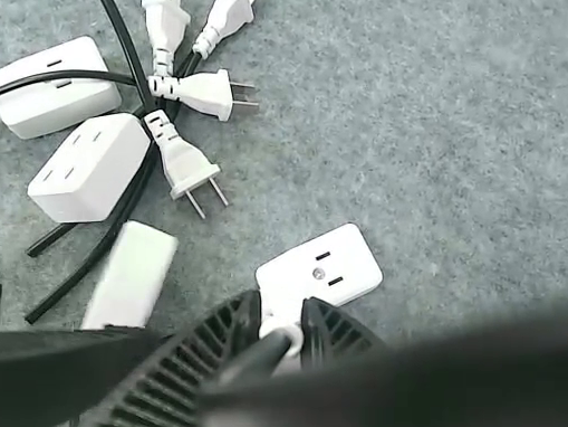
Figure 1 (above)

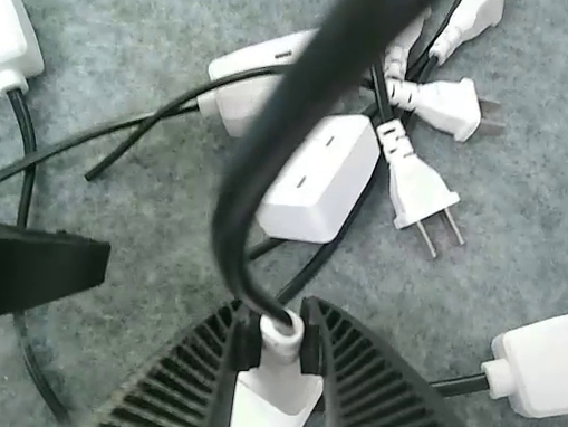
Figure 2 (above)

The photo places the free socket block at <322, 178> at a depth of 163 millimetres.
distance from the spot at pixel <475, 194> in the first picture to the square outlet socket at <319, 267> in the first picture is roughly 100 millimetres
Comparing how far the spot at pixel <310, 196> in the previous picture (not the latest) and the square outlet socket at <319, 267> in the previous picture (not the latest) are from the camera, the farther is the spot at pixel <310, 196> in the previous picture (not the latest).
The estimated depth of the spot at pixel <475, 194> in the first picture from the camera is 262 millimetres.
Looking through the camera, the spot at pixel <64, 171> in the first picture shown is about 207 millimetres away.
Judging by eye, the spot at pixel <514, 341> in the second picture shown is 164 millimetres from the camera.
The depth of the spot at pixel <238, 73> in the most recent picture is 192 millimetres.
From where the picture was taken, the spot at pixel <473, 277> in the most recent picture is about 188 millimetres away.
